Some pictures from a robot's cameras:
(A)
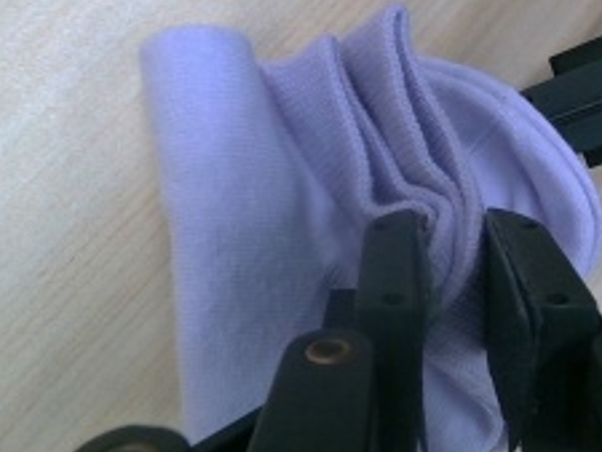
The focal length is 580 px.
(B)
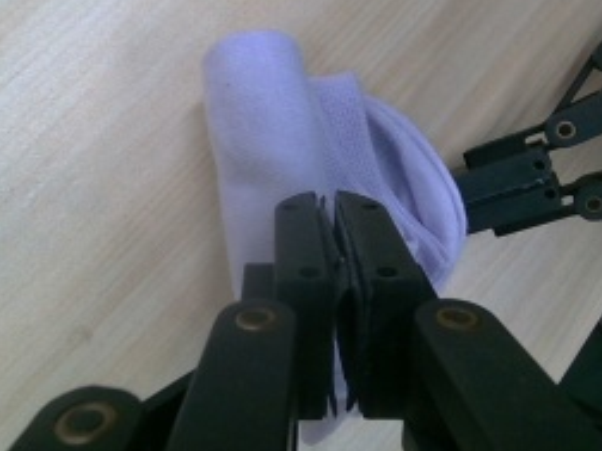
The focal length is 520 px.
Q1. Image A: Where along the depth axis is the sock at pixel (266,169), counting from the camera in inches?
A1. 4

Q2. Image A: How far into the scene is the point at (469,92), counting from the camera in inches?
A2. 4

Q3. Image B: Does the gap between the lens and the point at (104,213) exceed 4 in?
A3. Yes.

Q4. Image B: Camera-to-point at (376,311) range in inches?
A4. 3

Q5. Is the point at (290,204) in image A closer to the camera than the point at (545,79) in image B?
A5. Yes.

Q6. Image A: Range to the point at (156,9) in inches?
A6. 5

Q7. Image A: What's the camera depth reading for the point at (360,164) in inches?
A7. 4

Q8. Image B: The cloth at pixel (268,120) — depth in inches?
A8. 5

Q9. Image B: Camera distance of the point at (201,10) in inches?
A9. 6

